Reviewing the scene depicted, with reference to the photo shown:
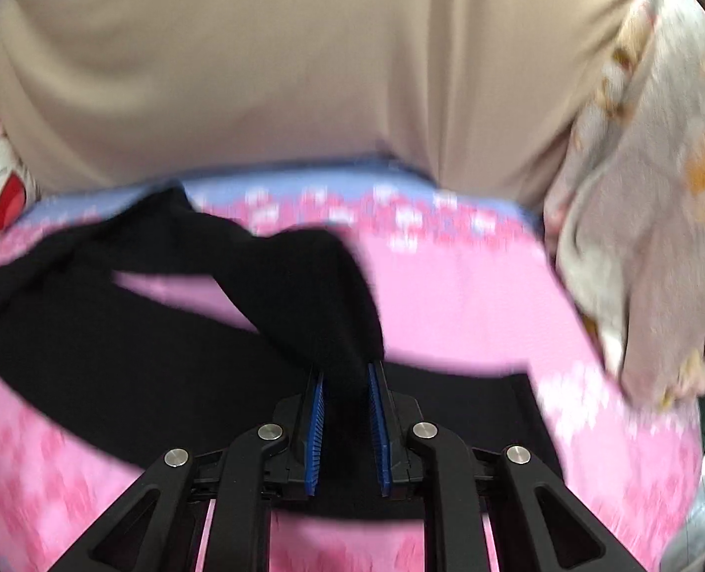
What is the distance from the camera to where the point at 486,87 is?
0.996 feet

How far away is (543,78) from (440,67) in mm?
142

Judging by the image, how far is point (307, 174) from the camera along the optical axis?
464 mm

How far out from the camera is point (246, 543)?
0.131 ft

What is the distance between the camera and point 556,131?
1.054 feet

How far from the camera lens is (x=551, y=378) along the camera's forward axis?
8.66 inches

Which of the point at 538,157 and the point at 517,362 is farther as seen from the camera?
the point at 538,157

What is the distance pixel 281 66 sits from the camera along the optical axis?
304 mm

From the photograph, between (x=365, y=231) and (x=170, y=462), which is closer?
(x=170, y=462)

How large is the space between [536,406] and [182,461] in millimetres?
231

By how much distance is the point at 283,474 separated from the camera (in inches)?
2.53

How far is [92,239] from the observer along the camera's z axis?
297 millimetres

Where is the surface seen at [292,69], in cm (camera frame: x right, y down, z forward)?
(-7.2, -27.3, 30.9)

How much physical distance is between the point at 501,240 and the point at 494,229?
0.026 metres

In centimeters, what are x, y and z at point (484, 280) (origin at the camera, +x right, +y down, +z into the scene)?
(14.3, -0.7, 31.0)

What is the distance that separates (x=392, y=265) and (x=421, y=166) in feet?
0.687
